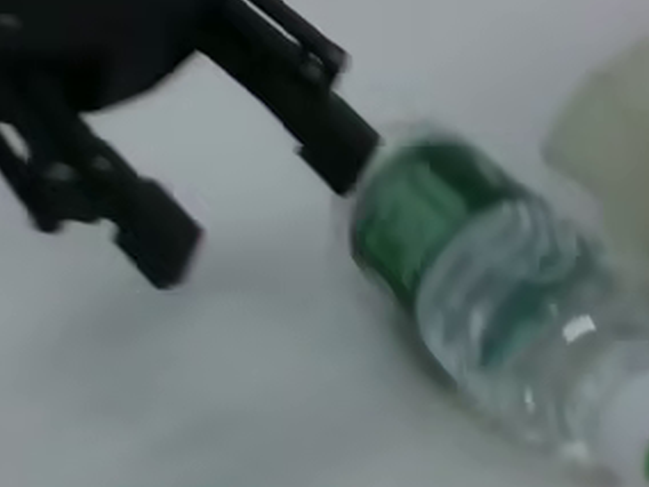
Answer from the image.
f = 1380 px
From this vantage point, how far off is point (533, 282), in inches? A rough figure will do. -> From the viewpoint of this photo, point (533, 282) is 16 in away.
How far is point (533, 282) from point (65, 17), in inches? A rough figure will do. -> In the real scene, point (533, 282) and point (65, 17) are separated by 6 in, point to point.
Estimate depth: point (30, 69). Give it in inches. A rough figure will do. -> Seen from the camera, point (30, 69) lies at a depth of 16 in.
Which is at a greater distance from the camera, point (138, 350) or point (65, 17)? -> Measured from the camera, the farther of point (138, 350) and point (65, 17) is point (138, 350).
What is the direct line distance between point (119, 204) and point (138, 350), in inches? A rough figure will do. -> The segment joining point (119, 204) and point (138, 350) has a length of 5 in.
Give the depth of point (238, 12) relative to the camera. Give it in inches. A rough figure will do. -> From where the picture was taken, point (238, 12) is about 17 in away.
